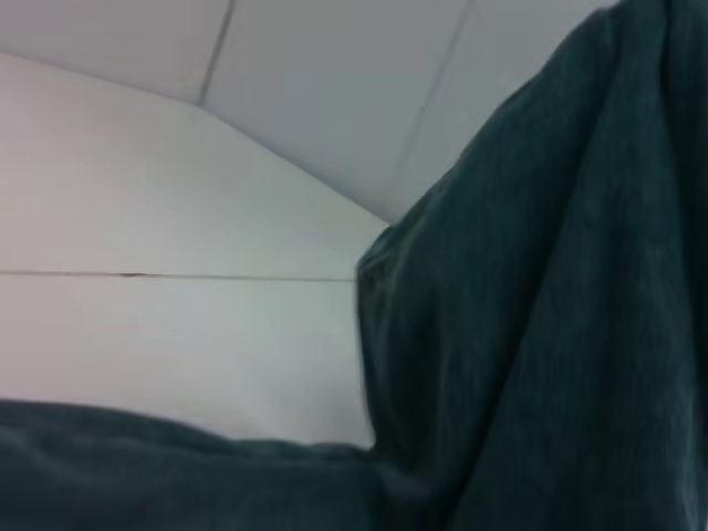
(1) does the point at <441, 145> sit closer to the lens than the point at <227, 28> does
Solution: Yes
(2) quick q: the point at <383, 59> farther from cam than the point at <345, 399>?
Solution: Yes
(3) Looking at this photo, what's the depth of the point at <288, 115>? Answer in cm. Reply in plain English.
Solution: Estimated at 100.6 centimetres.
